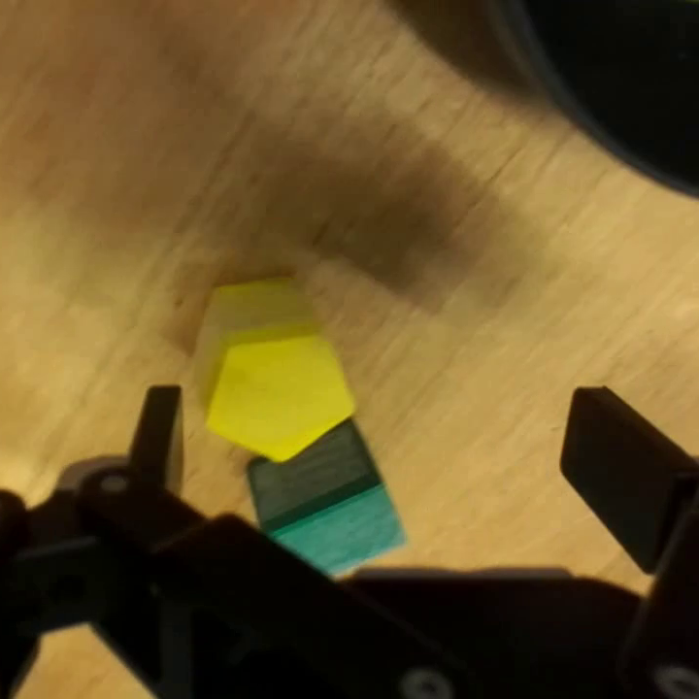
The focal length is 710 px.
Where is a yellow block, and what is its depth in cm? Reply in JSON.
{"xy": [278, 399], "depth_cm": 18.4}
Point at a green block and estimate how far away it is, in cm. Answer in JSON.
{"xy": [325, 511], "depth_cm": 21.0}
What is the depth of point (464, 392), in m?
0.24
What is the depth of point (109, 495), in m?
0.11
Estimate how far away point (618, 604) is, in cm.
9.0
